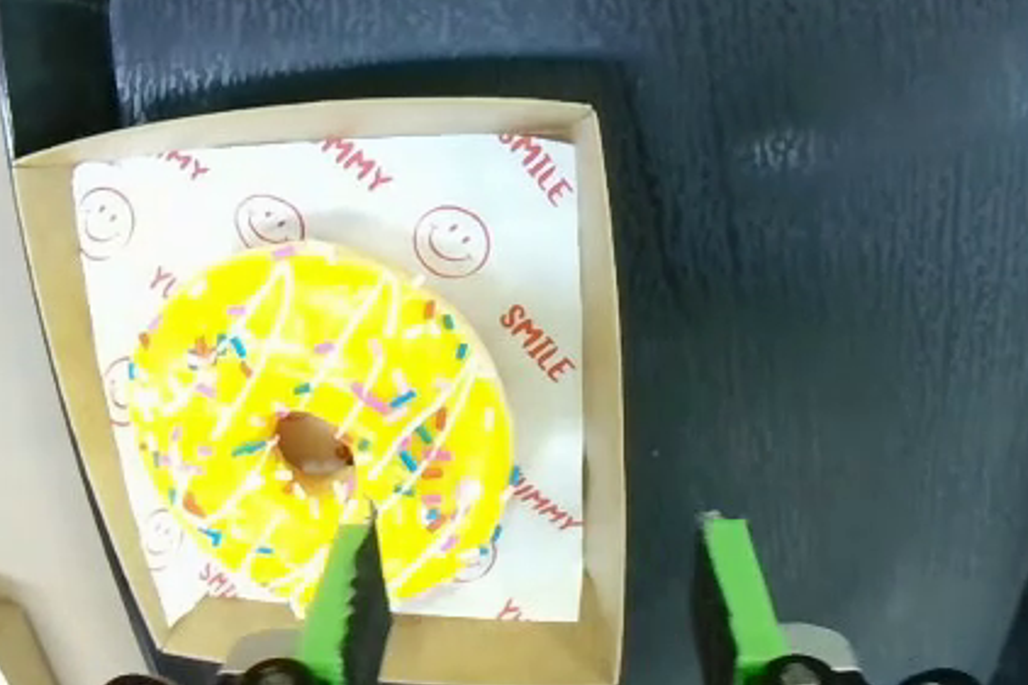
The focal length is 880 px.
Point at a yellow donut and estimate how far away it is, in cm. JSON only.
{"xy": [320, 427], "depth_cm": 19.0}
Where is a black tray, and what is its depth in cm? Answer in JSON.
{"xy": [909, 208], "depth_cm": 19.1}
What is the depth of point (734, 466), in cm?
22.2
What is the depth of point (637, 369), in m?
0.214
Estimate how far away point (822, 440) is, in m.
0.217
